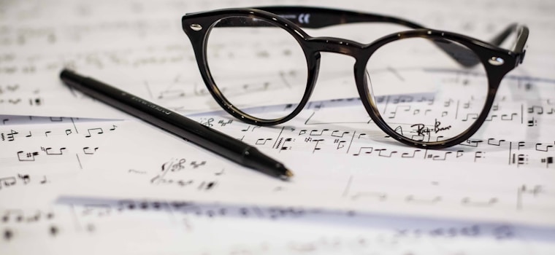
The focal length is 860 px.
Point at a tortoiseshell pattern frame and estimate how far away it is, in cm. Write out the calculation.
Position in the image: (357, 50)
Opposite edges: (188, 36), (518, 65)
Span in pixels = √((518 − 188)² + (65 − 36)²) = 331 px
Real span ≈ 13.2 cm
Depth = focal length × real span / span in pixels = 860 × 13.2 / 331 = 34.3 cm
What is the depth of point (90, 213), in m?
0.30
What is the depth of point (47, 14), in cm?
50.0
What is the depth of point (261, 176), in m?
0.31
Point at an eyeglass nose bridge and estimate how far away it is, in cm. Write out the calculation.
Position in the image: (335, 46)
Opposite edges: (307, 41), (362, 49)
Span in pixels = √((362 − 307)² + (49 − 41)²) = 56 px
Real span ≈ 2.2 cm
Depth = focal length × real span / span in pixels = 860 × 2.2 / 56 = 33.8 cm
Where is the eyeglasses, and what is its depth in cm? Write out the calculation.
Position in the image: (377, 68)
Opposite edges: (193, 47), (497, 85)
Span in pixels = √((497 − 193)² + (85 − 47)²) = 306 px
Real span ≈ 13.5 cm
Depth = focal length × real span / span in pixels = 860 × 13.5 / 306 = 37.9 cm
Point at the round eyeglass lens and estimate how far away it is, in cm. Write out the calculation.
Position in the image: (427, 87)
Opposite edges: (366, 74), (484, 100)
Span in pixels = √((484 − 366)² + (100 − 74)²) = 121 px
Real span ≈ 5.4 cm
Depth = focal length × real span / span in pixels = 860 × 5.4 / 121 = 38.4 cm
